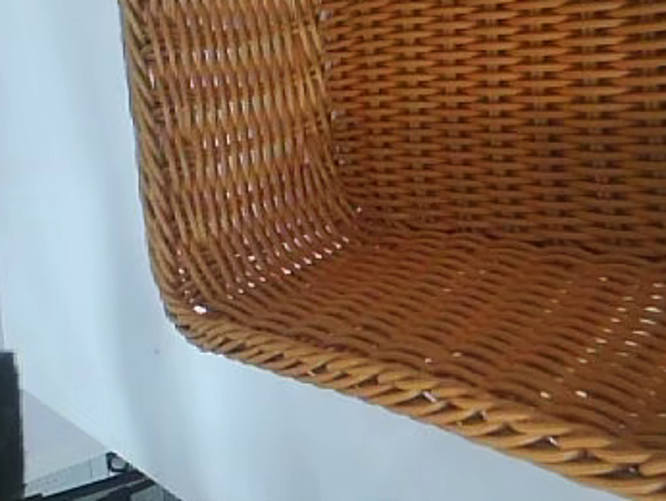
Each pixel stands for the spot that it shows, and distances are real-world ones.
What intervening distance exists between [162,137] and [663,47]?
198 mm

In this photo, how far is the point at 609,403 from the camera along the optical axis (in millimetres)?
253

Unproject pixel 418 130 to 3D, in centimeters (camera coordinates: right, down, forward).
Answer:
(3.3, -4.7, 38.1)

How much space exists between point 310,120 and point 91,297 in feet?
1.11

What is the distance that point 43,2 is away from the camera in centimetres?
67.7

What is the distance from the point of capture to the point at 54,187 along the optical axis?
722 millimetres

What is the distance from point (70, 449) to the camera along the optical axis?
2.971 feet

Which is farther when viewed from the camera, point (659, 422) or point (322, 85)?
point (322, 85)

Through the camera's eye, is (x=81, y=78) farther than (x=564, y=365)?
Yes

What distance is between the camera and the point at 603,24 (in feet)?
1.00

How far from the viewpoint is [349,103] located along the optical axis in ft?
1.35

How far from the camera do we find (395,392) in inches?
11.93

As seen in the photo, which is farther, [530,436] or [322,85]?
[322,85]

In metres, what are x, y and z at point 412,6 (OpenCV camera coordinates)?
(0.030, -0.093, 0.371)

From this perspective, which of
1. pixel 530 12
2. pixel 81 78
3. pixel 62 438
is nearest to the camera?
pixel 530 12

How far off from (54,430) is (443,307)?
0.67 m

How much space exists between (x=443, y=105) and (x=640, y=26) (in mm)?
91

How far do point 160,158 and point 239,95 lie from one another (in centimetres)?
4.3

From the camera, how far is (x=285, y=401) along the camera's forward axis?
524 mm

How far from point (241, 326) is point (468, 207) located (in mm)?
96

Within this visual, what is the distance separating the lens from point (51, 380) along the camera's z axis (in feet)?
2.60

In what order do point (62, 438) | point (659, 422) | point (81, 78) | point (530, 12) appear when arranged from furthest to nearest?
point (62, 438) → point (81, 78) → point (530, 12) → point (659, 422)

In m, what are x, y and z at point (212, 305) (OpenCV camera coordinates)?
(-0.047, 0.021, 0.394)
